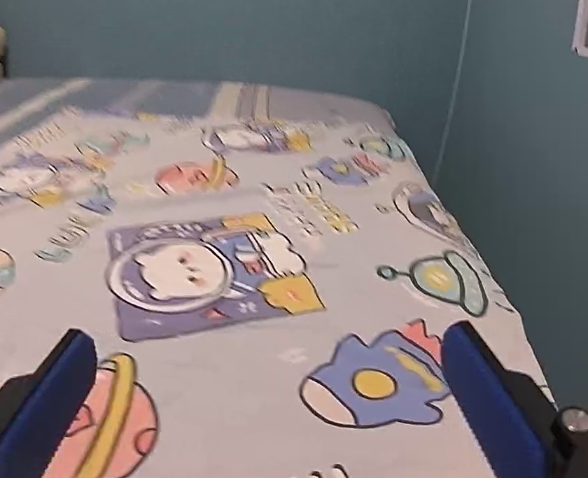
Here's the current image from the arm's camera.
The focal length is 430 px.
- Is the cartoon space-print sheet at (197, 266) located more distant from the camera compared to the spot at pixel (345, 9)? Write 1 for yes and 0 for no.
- 0
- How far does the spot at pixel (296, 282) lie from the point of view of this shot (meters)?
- 0.561 meters.
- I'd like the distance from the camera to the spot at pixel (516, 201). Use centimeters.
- 115.0 centimeters.
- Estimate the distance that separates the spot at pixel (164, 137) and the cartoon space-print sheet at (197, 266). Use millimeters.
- 543 millimeters.
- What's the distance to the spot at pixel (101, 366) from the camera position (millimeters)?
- 391 millimeters.
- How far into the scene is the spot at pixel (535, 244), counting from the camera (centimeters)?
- 102.9 centimeters.
